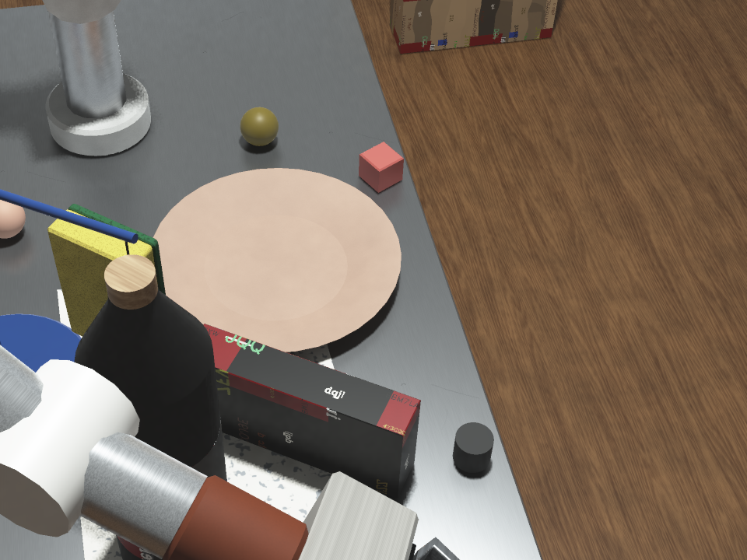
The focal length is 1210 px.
1. Ranking the cap at x=473, y=447 and the block at x=380, y=166 by distance from the camera, which comes out farther?
the block
2. As seen in the photo, which lies farther from the camera: point x=419, y=110 or the box at x=314, y=413?
point x=419, y=110
3. At what distance from the camera does the ball at x=259, y=126 appear? A rough figure will do. Say it as you would aloud.
one hundred twenty-three centimetres
4. What's the camera depth reading for point x=113, y=414? A rough figure will do. Say it as you would aloud.
fifty-seven centimetres
